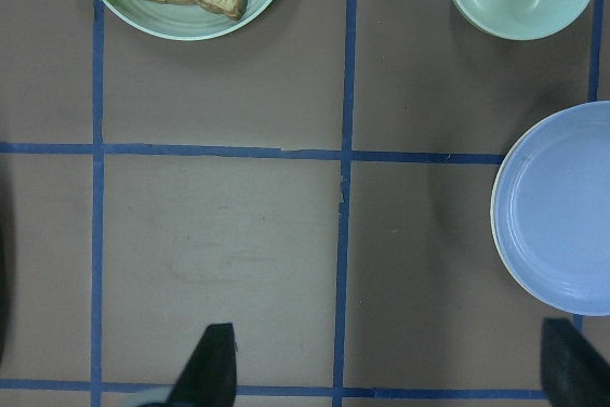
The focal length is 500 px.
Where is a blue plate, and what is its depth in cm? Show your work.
Pixel: (592, 191)
Endpoints: (589, 103), (589, 314)
Span in the image = 314 - 103 = 211 px
Physical span ≈ 20.0 cm
Depth = focal length · physical span / span in the image = 500 · 20.0 / 211 = 47.4 cm
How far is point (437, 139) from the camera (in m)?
0.493
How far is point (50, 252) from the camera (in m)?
0.489
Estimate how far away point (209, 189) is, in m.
0.489
